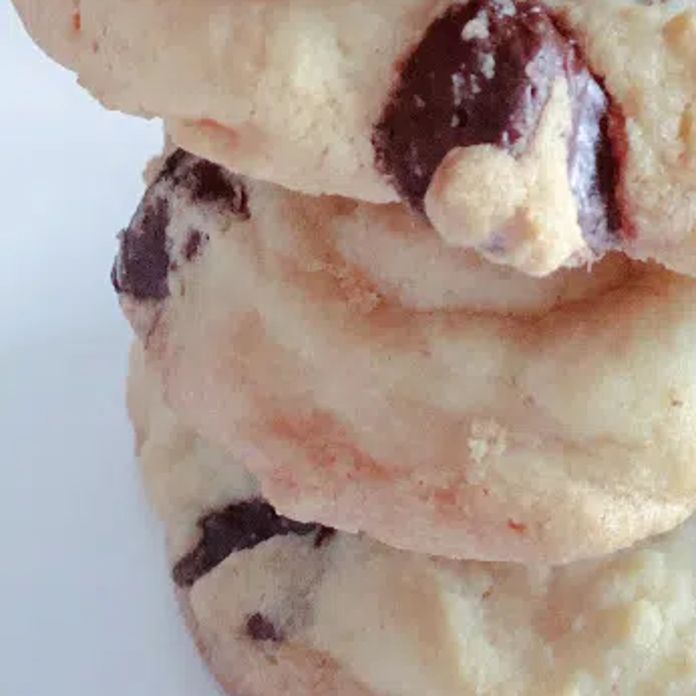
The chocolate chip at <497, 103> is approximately 1.3 cm in width.
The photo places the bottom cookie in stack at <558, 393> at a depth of 17.5 cm.
